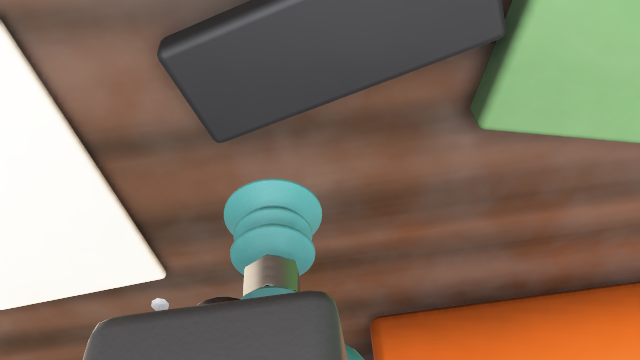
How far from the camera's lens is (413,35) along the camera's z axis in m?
0.203

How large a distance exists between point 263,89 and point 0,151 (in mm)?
125

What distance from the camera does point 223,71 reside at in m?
0.208

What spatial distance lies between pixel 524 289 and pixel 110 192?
257 millimetres

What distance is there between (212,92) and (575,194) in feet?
0.660

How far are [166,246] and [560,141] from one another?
21.4 cm

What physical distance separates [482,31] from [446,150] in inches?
2.81

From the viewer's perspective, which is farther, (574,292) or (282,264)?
(574,292)

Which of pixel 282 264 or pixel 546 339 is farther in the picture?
pixel 546 339

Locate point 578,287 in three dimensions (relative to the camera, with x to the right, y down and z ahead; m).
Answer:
(0.168, 0.070, 0.344)

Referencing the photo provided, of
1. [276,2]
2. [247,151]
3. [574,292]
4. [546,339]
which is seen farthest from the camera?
[574,292]

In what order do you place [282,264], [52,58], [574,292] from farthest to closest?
[574,292], [52,58], [282,264]

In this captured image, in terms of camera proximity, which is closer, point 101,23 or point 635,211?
point 101,23

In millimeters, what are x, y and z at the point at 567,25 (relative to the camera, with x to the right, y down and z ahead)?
(94, -59, 201)

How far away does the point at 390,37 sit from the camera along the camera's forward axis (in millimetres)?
203

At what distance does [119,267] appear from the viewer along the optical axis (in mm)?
293

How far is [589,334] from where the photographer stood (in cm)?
31.8

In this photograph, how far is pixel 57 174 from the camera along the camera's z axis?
24.7 centimetres

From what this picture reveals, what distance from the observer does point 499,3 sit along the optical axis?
0.648 feet

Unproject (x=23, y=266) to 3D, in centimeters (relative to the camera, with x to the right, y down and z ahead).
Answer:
(-16.1, 4.7, 28.8)

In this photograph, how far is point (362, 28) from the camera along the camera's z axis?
200 mm

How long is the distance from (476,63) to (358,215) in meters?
0.102

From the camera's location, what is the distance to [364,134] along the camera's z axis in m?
0.251
